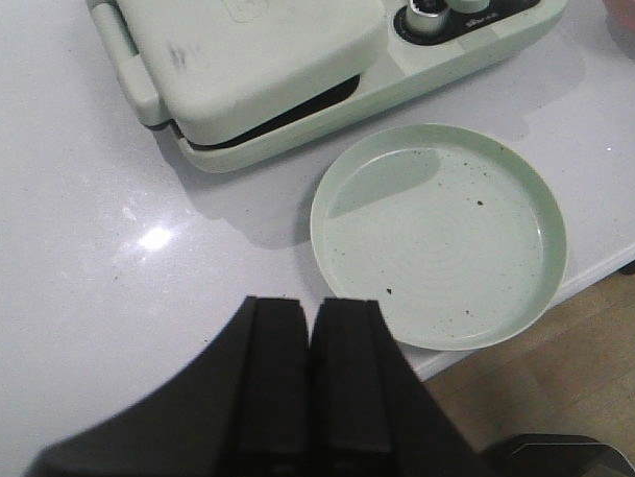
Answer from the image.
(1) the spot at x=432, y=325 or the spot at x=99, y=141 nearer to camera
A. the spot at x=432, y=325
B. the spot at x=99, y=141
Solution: A
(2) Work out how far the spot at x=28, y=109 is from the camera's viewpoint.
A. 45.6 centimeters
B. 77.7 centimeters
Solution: A
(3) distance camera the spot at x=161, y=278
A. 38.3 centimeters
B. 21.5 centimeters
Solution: A
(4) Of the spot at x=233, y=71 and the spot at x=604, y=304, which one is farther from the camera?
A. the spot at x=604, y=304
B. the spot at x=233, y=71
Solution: A
